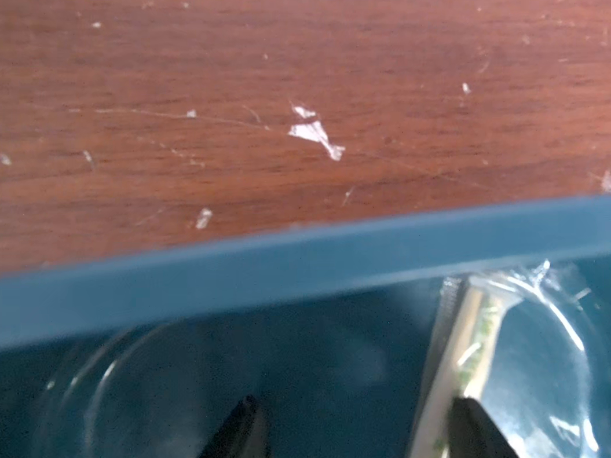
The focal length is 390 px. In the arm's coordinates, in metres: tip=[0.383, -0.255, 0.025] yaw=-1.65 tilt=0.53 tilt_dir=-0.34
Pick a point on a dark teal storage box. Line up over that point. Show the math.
Dark teal storage box: at (58, 384)
Spot straight below the gripper: (353, 398)
Error right in the image ≈ -0.068 m
Error up in the image ≈ 0.008 m
Image right, in the arm's axes = (cos(yaw), sin(yaw)) = (cos(-1.65), sin(-1.65)) = (-0.079, -0.997)
Image up, in the arm's axes = (-sin(yaw), cos(yaw)) = (0.997, -0.079)
Move = error right × image right + error up × image up = -0.068 × (-0.079, -0.997) + 0.008 × (0.997, -0.079) = (0.013, 0.067) m
New position = tip + move = (0.383, -0.255) + (0.013, 0.067) = (0.396, -0.188) m
Length of the move = √(0.013² + 0.067²) = 0.068 m
Lined up to begin with (within 0.02 m)? 0.068 ≥ 0.02, so no
